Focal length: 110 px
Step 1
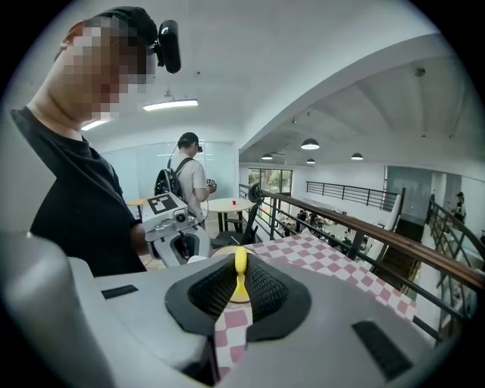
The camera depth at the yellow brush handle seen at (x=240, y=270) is 9 centimeters.
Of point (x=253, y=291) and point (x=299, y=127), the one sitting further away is point (x=299, y=127).
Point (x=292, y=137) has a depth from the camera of 403 centimeters.
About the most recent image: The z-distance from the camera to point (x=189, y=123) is 261 centimeters.
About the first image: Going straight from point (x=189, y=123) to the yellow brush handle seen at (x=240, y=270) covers 353 centimeters.
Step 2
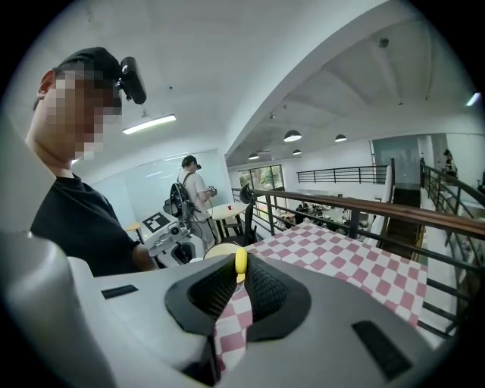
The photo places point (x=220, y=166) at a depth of 310 centimeters.
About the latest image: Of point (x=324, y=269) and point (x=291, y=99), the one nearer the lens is point (x=324, y=269).
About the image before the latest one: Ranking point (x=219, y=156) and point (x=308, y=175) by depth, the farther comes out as point (x=308, y=175).
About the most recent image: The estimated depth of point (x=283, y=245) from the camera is 74 centimeters.
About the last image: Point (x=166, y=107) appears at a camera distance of 184 centimeters.
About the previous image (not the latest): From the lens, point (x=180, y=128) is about 260 centimeters away.
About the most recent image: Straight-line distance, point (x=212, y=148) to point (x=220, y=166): 54 centimeters.
